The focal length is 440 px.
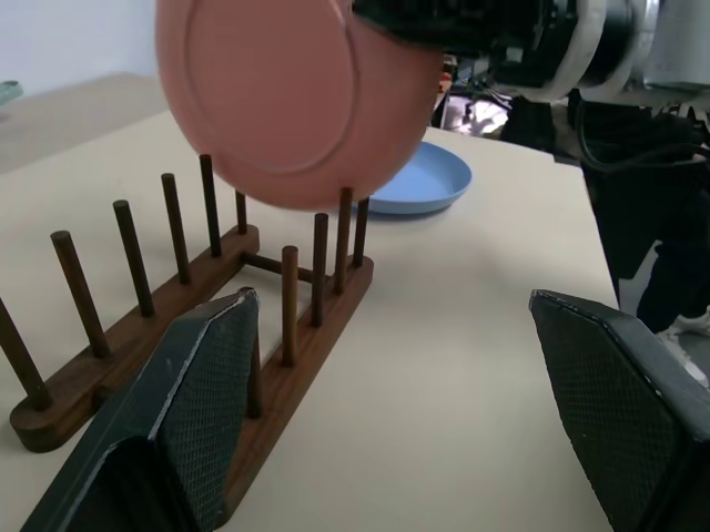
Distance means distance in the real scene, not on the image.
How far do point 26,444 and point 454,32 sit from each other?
0.286 meters

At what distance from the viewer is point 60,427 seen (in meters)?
0.210

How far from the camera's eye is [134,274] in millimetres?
246

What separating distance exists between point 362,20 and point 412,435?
0.215 metres

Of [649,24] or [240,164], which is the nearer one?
[649,24]

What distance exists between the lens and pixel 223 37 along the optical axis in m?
0.247

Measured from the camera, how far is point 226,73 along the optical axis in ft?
0.844

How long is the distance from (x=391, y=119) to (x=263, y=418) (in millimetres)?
170

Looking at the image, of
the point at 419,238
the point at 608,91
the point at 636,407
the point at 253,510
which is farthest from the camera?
the point at 419,238

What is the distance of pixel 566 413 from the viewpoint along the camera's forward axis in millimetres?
88

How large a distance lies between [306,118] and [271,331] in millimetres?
137

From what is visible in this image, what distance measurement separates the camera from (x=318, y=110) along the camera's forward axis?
0.247 meters

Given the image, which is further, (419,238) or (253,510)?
(419,238)

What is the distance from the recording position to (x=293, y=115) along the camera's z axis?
0.255 metres

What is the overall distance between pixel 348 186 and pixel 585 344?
0.672 ft

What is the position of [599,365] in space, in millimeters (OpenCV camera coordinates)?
(42, 17, 75)

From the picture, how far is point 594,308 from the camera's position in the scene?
0.082m

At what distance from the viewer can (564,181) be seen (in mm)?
559

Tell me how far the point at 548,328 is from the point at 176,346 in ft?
0.248

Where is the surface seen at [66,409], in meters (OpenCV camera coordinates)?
(-0.141, 0.069, 0.212)

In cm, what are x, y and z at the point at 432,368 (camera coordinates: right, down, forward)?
(4.8, 6.3, 27.5)

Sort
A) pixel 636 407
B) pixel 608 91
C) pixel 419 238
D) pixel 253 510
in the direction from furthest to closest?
1. pixel 419 238
2. pixel 608 91
3. pixel 253 510
4. pixel 636 407

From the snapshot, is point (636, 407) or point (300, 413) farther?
point (300, 413)
